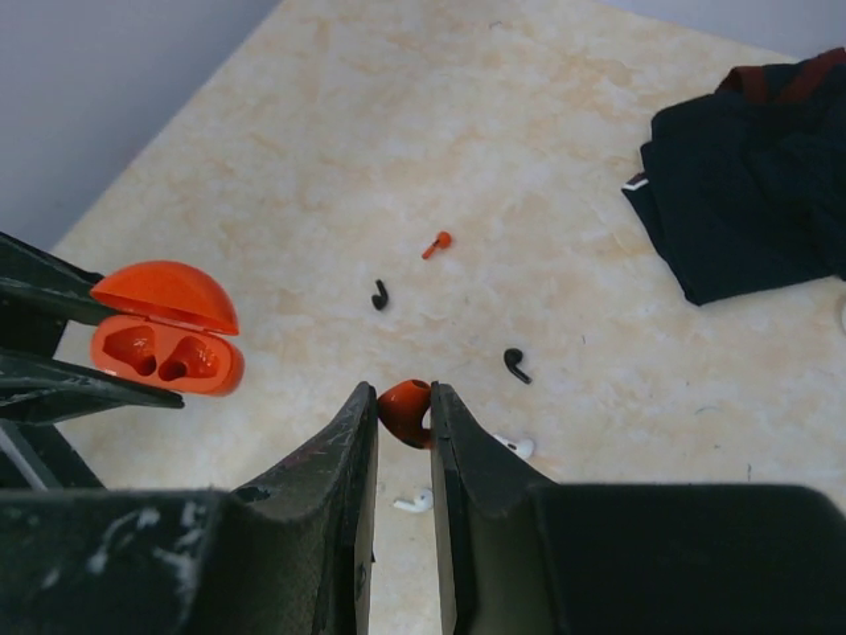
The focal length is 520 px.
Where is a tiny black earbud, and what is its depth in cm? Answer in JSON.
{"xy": [512, 357], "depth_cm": 43.1}
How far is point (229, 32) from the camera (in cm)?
71.4
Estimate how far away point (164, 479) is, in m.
0.474
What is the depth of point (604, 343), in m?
0.422
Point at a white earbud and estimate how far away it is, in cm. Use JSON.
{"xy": [410, 506], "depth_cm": 40.8}
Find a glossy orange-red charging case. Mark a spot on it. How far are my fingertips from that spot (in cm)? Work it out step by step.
Where the fingertips would meet: at (409, 392), depth ≈ 14.9 cm
Glossy orange-red charging case: at (163, 344), depth ≈ 16.9 cm
Ahead = object depth - fingertip depth = 16.9 - 14.9 = 2.0 cm
Right of the fingertips ≈ -8.2 cm
Down from the fingertips ≈ -1.3 cm
Total distance = sqrt(ahead^2 + right^2 + down^2) = sqrt(2.0^2 + (-8.2)^2 + (-1.3)^2) = 8.5 cm
